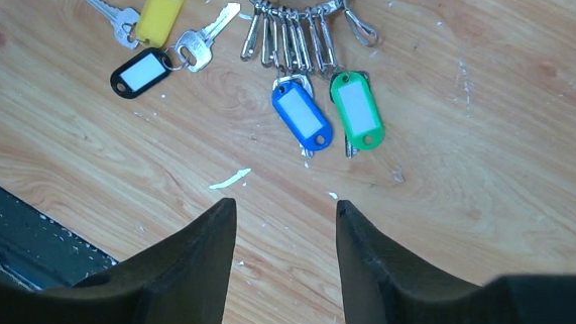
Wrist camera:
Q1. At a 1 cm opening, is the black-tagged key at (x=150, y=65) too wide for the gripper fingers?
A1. Yes

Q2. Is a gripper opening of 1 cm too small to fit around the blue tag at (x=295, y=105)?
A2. Yes

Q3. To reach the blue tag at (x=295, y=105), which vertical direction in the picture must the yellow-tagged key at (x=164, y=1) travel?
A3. down

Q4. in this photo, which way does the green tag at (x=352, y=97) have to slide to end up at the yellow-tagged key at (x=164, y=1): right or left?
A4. left

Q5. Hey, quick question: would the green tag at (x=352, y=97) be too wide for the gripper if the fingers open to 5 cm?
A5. No

